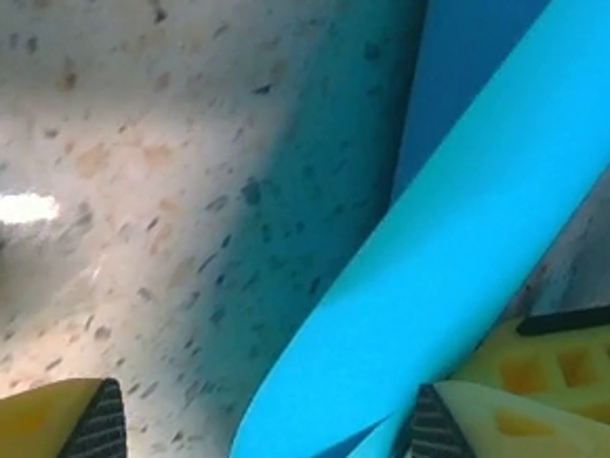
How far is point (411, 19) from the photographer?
0.391 feet

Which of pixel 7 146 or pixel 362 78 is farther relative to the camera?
pixel 362 78

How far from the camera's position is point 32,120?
0.085 meters

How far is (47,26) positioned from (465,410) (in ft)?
0.185

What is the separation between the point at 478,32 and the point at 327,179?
0.032 m

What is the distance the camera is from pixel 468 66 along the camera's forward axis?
0.377ft

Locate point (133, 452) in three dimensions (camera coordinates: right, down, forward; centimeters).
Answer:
(-2.7, 3.4, 13.1)

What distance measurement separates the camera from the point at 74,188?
0.310ft

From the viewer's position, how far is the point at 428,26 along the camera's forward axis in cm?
11.6

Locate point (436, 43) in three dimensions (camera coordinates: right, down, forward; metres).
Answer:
(0.019, -0.027, 0.116)

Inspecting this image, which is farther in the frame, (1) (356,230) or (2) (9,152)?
(1) (356,230)

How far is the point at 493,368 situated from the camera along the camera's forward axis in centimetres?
18.7

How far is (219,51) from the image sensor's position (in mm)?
98

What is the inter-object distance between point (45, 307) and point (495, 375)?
0.374 ft

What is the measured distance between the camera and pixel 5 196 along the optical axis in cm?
8.9

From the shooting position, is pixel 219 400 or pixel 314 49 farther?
pixel 219 400

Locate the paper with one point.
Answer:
(512, 162)

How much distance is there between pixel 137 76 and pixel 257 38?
17 millimetres
